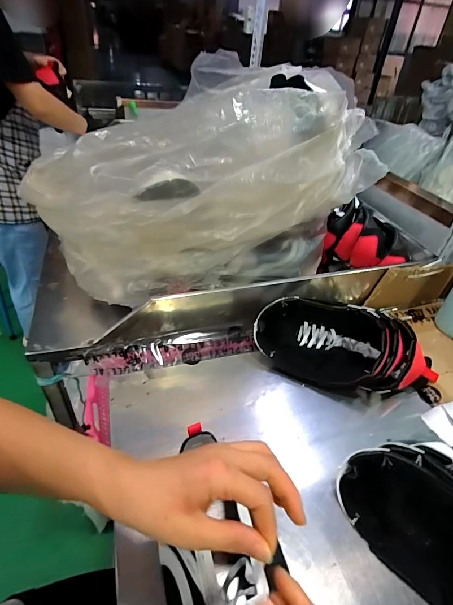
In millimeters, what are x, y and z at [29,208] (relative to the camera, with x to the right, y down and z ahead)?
(-648, -309, 1120)

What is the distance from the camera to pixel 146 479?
0.258m

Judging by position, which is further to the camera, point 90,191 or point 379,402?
point 379,402

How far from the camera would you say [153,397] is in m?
0.529

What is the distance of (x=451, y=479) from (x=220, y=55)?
2.875 ft

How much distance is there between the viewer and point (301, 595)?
24.6cm

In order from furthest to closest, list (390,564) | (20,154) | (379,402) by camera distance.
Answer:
(20,154) → (379,402) → (390,564)

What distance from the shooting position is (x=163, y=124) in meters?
0.492

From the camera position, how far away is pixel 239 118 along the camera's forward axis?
0.477 m

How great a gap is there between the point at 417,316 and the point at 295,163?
1.442ft

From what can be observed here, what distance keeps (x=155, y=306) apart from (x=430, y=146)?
2.452 meters

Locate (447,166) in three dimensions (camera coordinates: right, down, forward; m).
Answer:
(1.451, -0.891, 2.237)

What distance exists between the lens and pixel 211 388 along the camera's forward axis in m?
0.550

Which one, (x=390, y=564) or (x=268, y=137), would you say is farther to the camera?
(x=268, y=137)

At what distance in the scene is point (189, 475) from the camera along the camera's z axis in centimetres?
25.0

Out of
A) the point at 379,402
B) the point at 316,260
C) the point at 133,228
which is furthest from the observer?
the point at 316,260

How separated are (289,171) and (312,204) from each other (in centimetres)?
9.3

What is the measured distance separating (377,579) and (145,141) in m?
0.607

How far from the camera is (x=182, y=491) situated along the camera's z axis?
244mm

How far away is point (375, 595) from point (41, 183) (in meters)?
0.828

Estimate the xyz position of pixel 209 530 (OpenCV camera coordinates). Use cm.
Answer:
(-1.2, 15.9, 23.9)

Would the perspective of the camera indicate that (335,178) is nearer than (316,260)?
Yes

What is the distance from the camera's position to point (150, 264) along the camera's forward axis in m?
0.528
